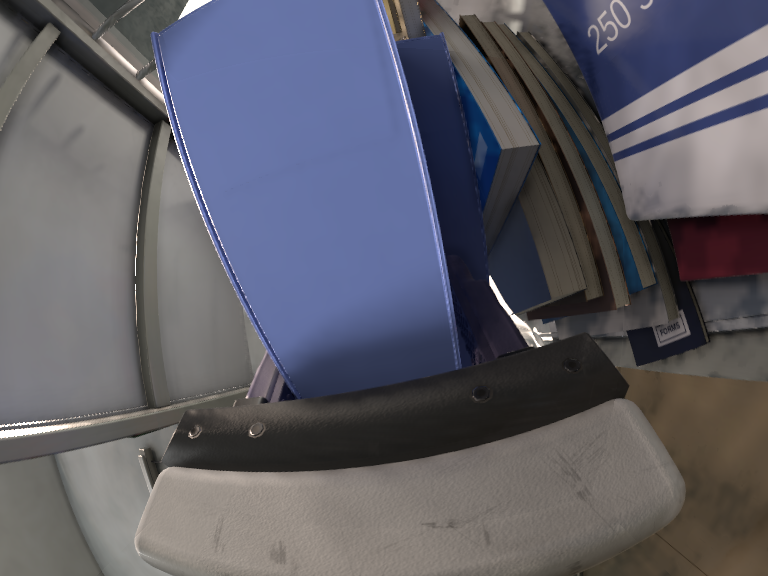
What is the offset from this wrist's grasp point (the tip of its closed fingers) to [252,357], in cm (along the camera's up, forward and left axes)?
(-15.1, 46.2, 28.6)

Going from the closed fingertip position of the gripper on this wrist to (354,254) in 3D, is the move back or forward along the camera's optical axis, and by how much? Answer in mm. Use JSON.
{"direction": "back", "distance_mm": 81}

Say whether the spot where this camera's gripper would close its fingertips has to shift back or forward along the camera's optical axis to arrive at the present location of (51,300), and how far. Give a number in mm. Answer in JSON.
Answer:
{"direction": "forward", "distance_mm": 29}

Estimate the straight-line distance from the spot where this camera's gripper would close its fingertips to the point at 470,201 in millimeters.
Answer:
65

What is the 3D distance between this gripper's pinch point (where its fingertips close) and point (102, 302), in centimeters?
35.2

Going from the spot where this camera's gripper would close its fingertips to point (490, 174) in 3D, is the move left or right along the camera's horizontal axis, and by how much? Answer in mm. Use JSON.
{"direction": "right", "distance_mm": 48}

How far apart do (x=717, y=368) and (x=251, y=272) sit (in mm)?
192

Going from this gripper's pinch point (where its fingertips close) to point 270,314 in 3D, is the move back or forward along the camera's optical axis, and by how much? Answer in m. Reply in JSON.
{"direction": "back", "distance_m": 0.074}

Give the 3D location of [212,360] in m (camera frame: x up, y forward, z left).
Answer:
(-0.124, 0.457, 0.293)

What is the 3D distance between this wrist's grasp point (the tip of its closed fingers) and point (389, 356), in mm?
69

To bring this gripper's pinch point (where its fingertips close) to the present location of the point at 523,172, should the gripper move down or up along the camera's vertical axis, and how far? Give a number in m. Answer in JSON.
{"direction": "up", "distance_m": 0.052}

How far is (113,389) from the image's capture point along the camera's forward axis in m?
0.244

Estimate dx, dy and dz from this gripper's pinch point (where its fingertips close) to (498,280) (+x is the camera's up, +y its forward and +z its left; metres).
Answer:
(0.007, 0.061, -0.085)

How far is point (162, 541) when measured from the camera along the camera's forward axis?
3.5 centimetres

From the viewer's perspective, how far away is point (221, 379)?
46.7 cm

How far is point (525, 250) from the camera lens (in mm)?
148

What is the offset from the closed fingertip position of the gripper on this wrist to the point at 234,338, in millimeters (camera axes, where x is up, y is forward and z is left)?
(-97, 389, 289)

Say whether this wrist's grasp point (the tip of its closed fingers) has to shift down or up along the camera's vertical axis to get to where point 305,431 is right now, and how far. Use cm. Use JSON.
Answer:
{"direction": "down", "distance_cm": 2.9}

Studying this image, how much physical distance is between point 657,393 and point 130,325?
2.534 ft

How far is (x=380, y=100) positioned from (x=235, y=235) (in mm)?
46
